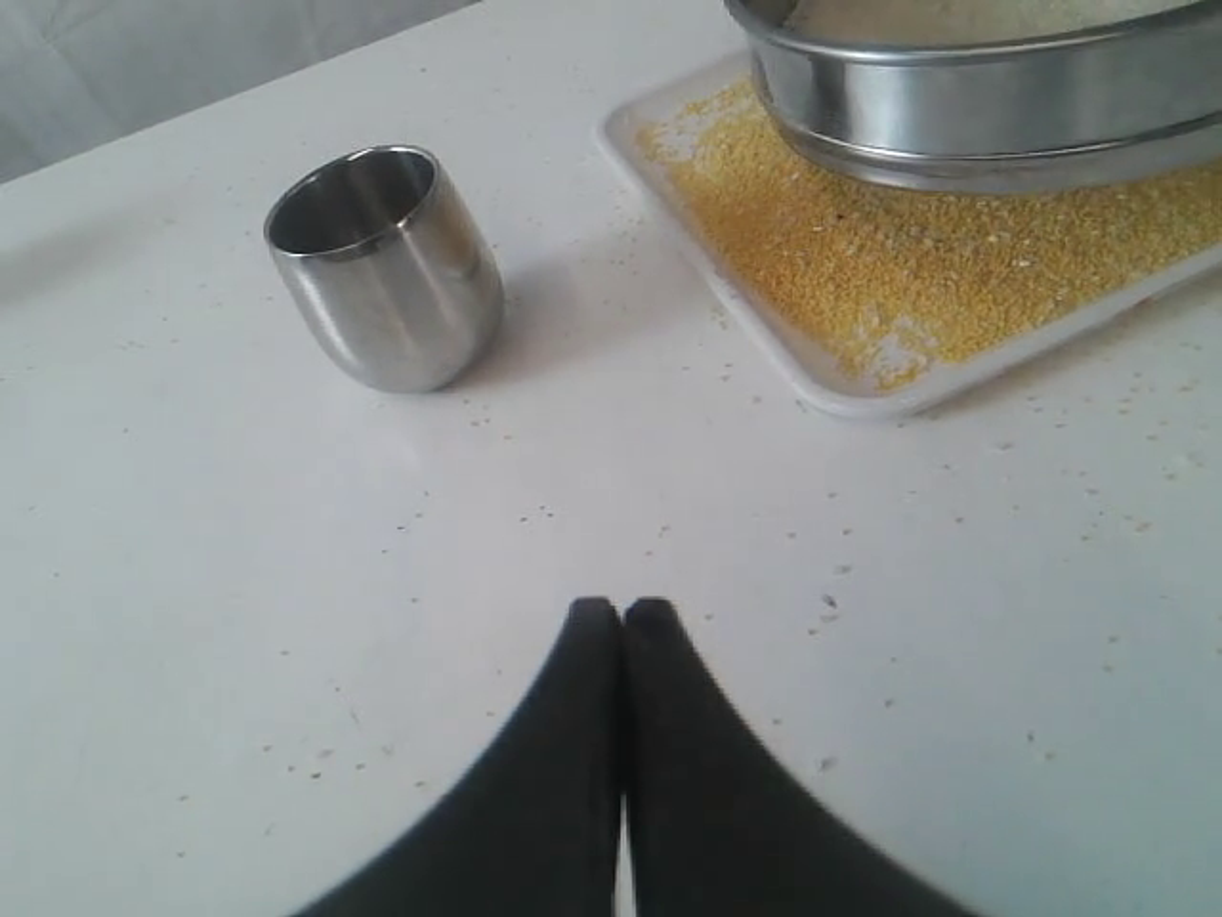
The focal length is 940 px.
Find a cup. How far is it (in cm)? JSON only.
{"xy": [379, 253], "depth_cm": 31.8}
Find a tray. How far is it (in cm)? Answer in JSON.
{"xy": [795, 352], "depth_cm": 33.1}
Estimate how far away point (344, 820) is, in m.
0.256
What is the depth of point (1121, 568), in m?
0.250
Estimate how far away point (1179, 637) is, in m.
0.234
